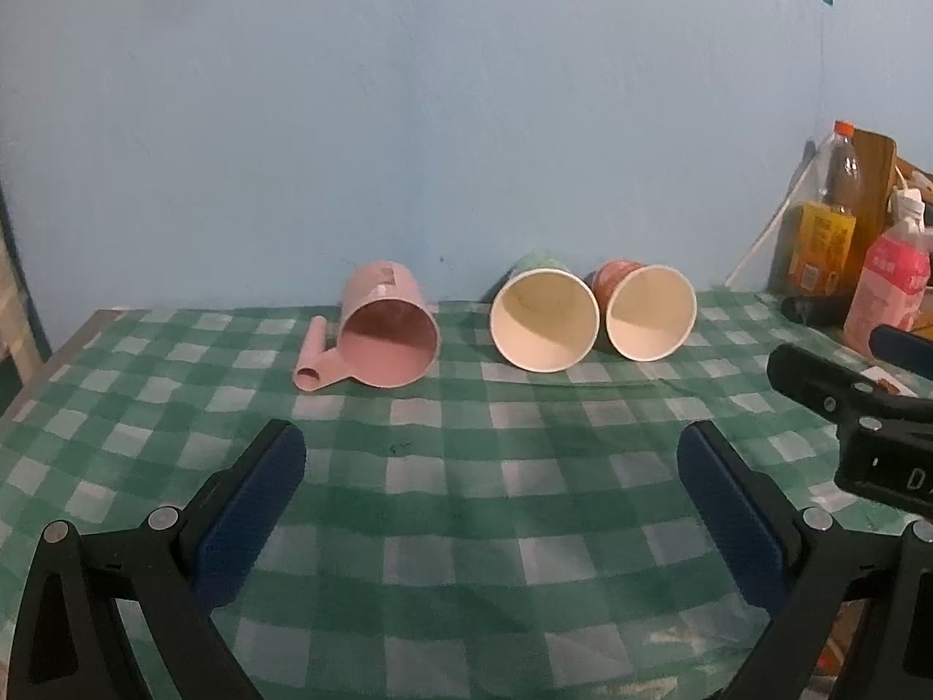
Suppose a light puff of air blows the pink cup at (388, 334) slightly toward the camera's left. Do the pink cup at (388, 334) and the green paper cup at (546, 317) end up closer together or further apart?
A. further apart
B. closer together
Answer: A
If the pink cup at (388, 334) were shoved sideways into the green paper cup at (546, 317), which side of the pink cup at (388, 334) would take the hit, right or left, as the camera sees it?
A. right
B. left
Answer: A
